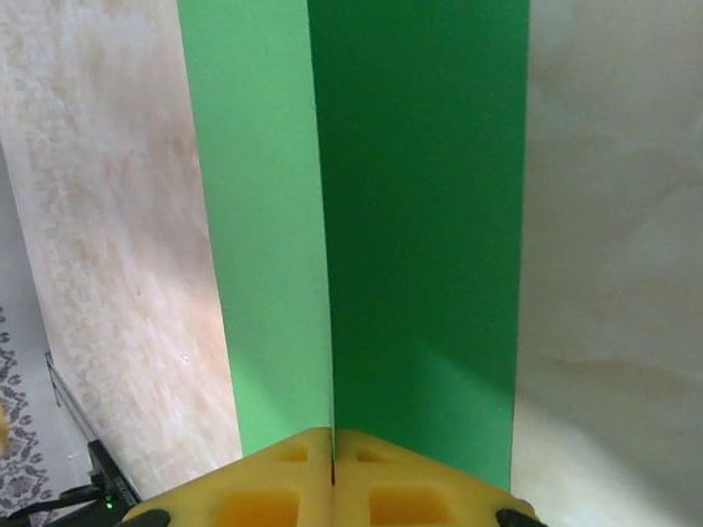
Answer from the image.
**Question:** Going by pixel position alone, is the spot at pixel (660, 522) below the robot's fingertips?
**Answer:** yes

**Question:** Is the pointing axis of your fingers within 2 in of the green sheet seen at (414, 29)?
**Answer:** no

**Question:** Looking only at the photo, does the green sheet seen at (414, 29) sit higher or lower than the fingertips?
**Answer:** higher

